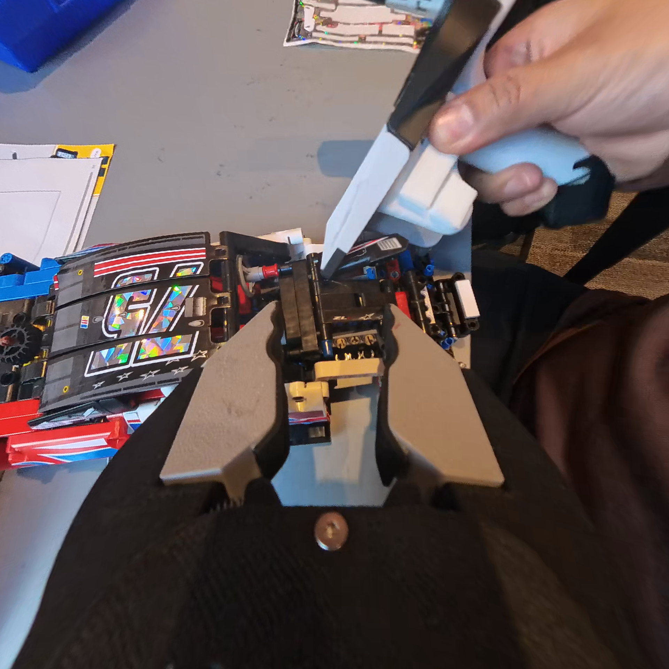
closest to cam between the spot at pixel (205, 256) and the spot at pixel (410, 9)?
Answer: the spot at pixel (205, 256)
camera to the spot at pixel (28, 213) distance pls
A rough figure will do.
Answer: 23 centimetres
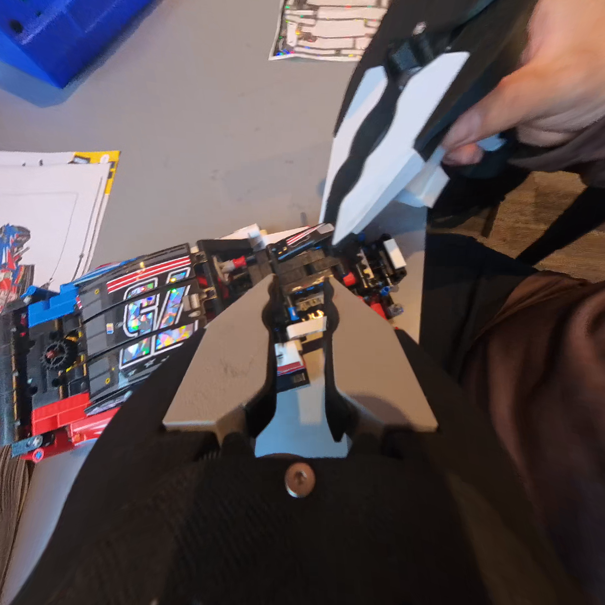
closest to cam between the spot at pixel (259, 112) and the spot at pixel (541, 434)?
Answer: the spot at pixel (541, 434)
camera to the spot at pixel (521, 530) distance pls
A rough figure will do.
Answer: 5 centimetres
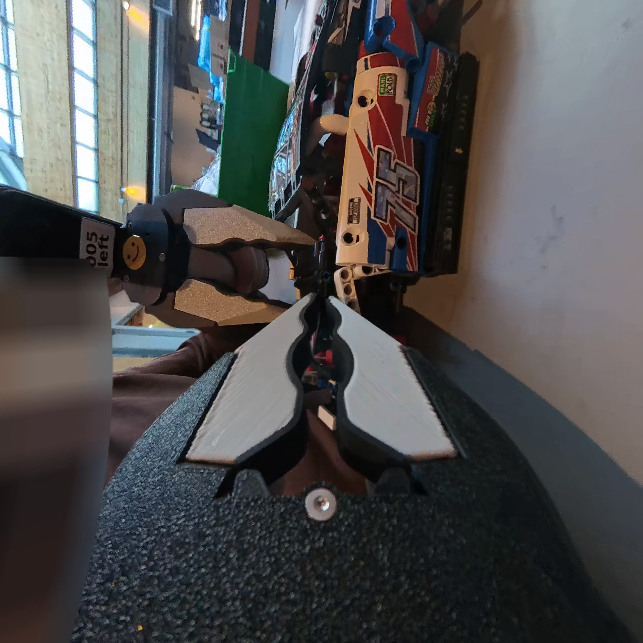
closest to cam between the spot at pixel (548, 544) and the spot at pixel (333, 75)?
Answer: the spot at pixel (548, 544)
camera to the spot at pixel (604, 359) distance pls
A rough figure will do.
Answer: 8 centimetres
